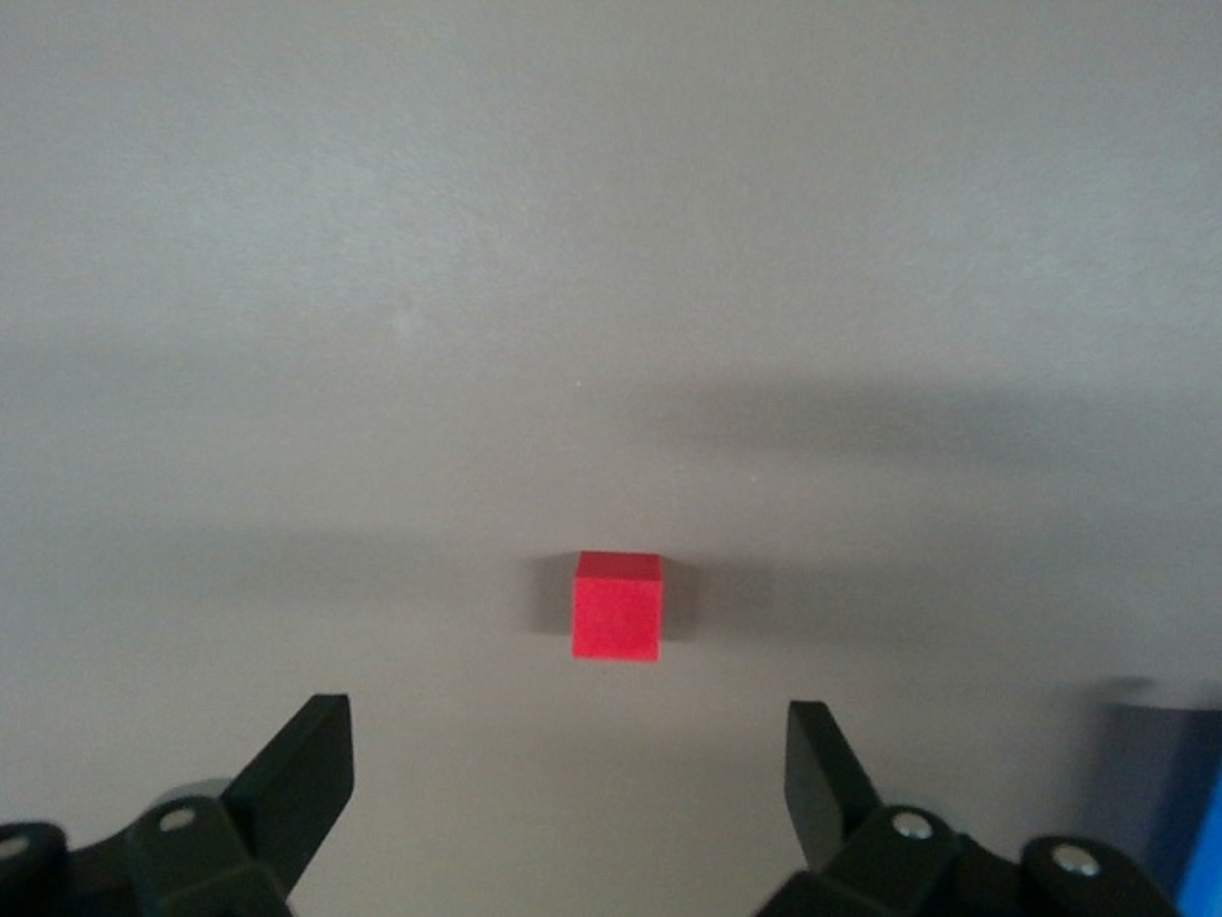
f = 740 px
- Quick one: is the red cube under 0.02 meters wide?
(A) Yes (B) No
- (B)
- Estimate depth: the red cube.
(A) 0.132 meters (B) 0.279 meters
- (B)
